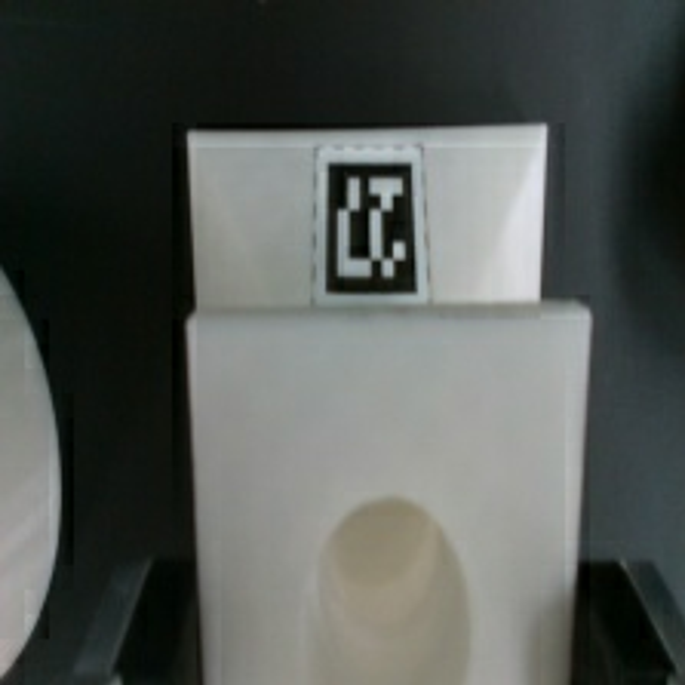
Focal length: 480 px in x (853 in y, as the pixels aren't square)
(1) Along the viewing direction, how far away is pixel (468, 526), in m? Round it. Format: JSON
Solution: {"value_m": 0.07}
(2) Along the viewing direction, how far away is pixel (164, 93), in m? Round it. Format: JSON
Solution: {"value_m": 0.13}
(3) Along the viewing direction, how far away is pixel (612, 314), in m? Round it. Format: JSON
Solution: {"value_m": 0.13}
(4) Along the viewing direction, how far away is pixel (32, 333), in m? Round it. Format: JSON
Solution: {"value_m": 0.14}
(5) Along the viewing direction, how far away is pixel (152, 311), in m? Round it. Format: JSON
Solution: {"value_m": 0.13}
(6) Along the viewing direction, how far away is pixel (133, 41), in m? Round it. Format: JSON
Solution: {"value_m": 0.13}
